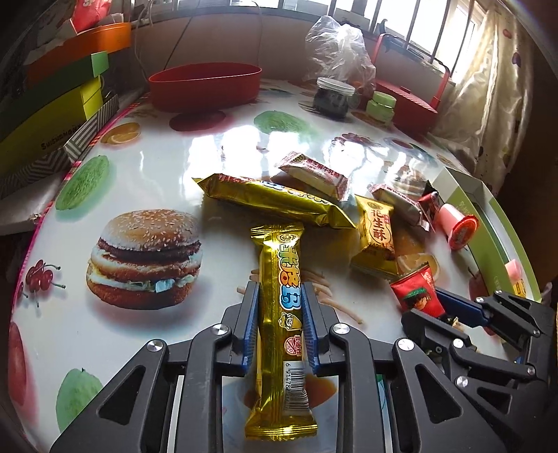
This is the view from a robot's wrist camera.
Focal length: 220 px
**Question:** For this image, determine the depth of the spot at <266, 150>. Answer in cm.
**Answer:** 22.5 cm

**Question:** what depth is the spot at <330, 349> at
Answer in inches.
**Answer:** 2.8 in

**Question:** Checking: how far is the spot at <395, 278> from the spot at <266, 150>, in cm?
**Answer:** 18.2 cm

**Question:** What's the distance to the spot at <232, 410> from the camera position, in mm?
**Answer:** 85 mm

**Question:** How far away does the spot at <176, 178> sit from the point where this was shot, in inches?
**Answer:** 7.1 in

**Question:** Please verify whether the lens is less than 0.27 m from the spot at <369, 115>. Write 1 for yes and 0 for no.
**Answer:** 0

